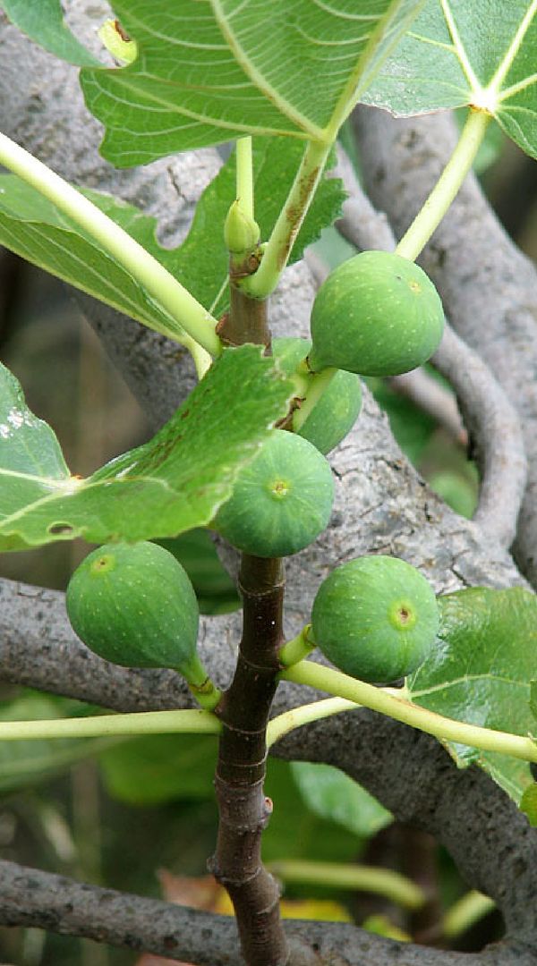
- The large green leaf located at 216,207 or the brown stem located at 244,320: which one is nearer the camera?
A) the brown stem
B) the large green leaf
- A) the brown stem
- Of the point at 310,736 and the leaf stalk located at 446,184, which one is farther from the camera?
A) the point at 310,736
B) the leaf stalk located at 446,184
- A) the point at 310,736
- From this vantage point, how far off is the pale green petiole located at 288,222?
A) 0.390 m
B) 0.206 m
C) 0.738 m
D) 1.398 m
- A) 0.390 m
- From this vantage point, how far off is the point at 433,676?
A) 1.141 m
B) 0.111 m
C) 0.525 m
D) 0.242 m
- C) 0.525 m
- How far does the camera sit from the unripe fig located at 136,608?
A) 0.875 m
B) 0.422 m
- B) 0.422 m
